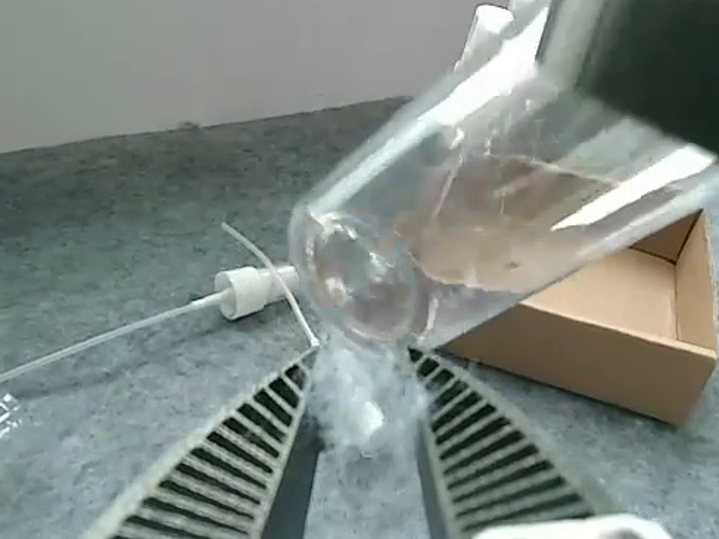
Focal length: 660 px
Input: Which is farther away in this picture, point x=262, y=47 or point x=696, y=134?
Output: From the camera's viewpoint, the farther of point x=262, y=47 and point x=696, y=134 is point x=262, y=47.
Input: Depth of point x=666, y=414 from the viewer? Use cm.
Output: The range from the camera to point x=666, y=414 is 29.2 cm.
Input: Is point x=544, y=368 nearer to the camera than point x=301, y=83, or the other way round?
Output: Between point x=301, y=83 and point x=544, y=368, the one closer to the camera is point x=544, y=368.
Input: Which of these two is further from the camera: point x=75, y=268, point x=100, y=483?
Output: Seen from the camera, of point x=75, y=268 and point x=100, y=483 the further one is point x=75, y=268.
